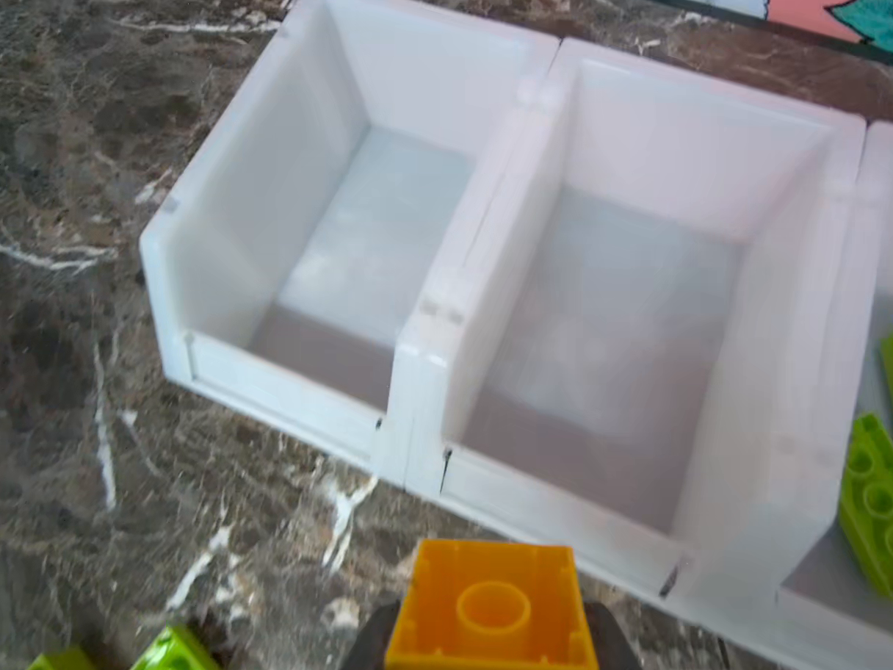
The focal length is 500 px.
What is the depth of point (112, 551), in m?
0.231
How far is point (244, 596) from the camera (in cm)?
22.1
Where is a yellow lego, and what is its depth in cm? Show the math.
Pixel: (491, 657)
Endpoints: (385, 656), (595, 656)
Span in pixels = 595 - 385 = 210 px
True span ~ 3.1 cm
Distance from the camera = focal length * true span / span in pixels = 500 * 3.1 / 210 = 7.4 cm
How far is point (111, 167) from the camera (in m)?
0.302
